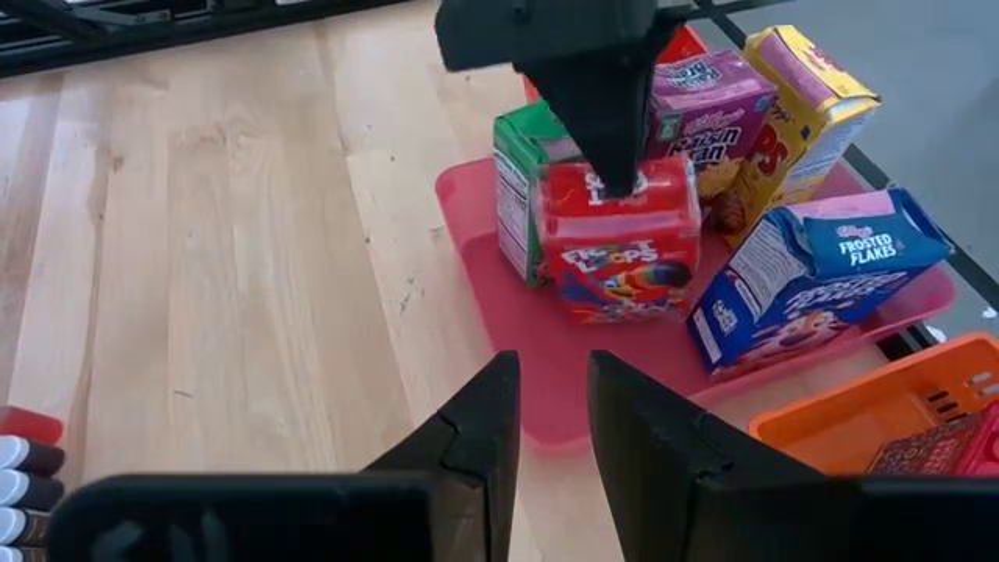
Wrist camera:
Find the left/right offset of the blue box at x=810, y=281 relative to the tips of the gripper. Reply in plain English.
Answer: It comes to 12.1 cm right.
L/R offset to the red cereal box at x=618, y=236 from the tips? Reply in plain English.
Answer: From here, 4.1 cm right.
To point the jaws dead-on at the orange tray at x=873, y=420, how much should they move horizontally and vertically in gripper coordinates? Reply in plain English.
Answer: Go 20.8 cm right and 12.4 cm down.
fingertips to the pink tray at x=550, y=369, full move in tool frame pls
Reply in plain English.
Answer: You'd move 1.9 cm right, 10.7 cm down and 18.5 cm forward.
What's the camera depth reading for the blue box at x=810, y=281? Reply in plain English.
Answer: 21.6 cm from the camera.
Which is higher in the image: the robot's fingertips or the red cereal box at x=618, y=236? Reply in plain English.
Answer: The red cereal box at x=618, y=236 is higher in the image.
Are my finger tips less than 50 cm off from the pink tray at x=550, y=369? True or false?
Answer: True
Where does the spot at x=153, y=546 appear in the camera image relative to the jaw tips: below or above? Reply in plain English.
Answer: The spot at x=153, y=546 appears below the jaw tips in the camera image.
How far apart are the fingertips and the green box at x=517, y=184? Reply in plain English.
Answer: Approximately 18.0 cm.
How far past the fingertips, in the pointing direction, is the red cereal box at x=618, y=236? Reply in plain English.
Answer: 12.1 cm.
